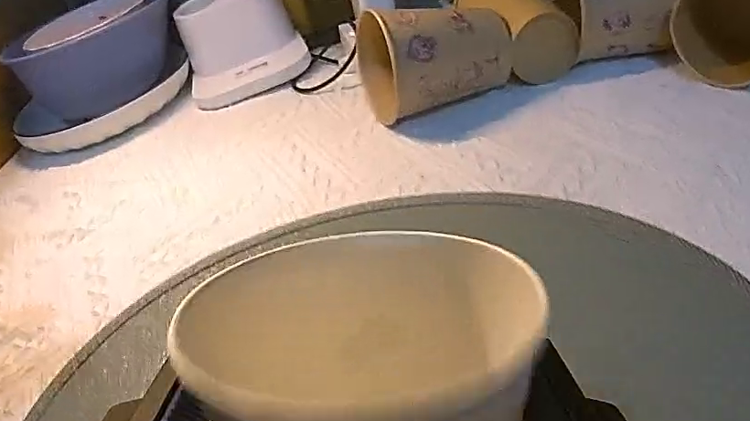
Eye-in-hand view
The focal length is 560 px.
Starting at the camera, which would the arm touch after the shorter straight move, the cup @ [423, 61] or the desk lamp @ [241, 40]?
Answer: the cup
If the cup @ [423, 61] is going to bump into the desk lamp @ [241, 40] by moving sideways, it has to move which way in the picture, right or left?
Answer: left
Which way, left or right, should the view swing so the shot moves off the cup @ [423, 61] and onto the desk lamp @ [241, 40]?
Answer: left
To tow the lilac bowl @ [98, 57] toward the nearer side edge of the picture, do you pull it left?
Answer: yes
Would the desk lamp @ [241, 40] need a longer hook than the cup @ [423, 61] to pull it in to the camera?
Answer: yes
